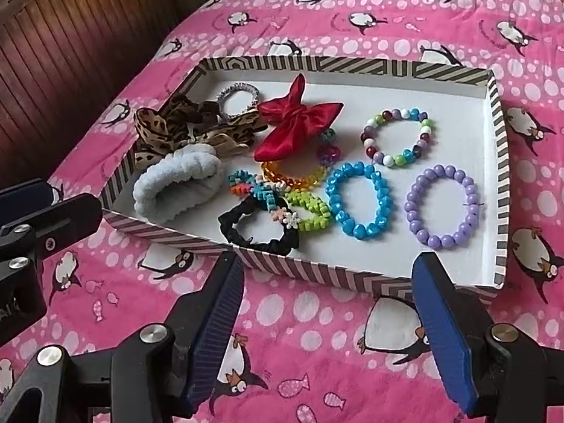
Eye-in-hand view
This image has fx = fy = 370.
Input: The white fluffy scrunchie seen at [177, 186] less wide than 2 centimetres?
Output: No.
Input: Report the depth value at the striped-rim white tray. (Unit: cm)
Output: 27.8 centimetres.
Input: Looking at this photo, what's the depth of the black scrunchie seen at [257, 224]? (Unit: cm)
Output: 29.1 centimetres.
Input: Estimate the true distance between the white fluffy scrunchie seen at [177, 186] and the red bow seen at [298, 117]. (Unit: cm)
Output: 12.2 centimetres.
